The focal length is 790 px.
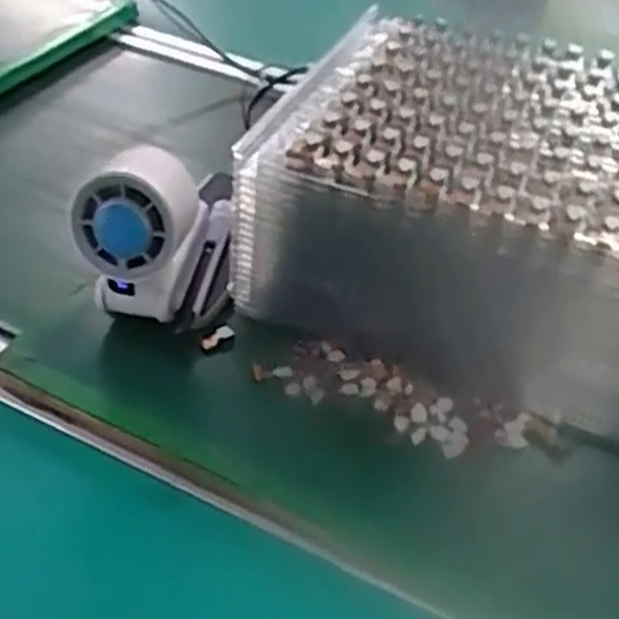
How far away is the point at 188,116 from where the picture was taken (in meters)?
0.812

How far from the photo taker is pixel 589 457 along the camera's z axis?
45.5 centimetres

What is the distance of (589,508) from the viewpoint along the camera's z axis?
428 millimetres

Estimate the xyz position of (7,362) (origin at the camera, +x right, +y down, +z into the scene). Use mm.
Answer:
(-181, 31, 463)

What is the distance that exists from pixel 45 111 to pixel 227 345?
15.67 inches

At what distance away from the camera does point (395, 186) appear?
0.440 m

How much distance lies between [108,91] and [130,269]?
44.1 centimetres

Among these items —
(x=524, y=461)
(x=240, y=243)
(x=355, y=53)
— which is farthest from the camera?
(x=355, y=53)

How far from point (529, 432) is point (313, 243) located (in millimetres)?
164

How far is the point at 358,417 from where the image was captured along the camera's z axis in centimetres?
45.5

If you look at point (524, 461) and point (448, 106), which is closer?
point (524, 461)

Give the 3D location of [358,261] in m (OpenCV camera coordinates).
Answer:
(0.027, -0.026, 0.472)

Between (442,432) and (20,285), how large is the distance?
0.309m

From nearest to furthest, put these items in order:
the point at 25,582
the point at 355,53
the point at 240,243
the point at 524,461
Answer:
the point at 25,582
the point at 524,461
the point at 240,243
the point at 355,53

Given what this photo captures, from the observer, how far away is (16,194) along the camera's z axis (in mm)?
677

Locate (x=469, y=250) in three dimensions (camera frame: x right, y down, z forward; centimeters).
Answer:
(8.5, -3.0, 44.6)

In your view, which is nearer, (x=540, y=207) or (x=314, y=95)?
(x=540, y=207)

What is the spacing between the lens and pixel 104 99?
82.1cm

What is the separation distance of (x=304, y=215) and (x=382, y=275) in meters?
0.057

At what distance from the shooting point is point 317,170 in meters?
0.443

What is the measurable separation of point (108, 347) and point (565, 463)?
0.276 meters

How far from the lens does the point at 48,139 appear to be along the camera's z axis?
2.417 feet

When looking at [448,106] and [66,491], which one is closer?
[66,491]
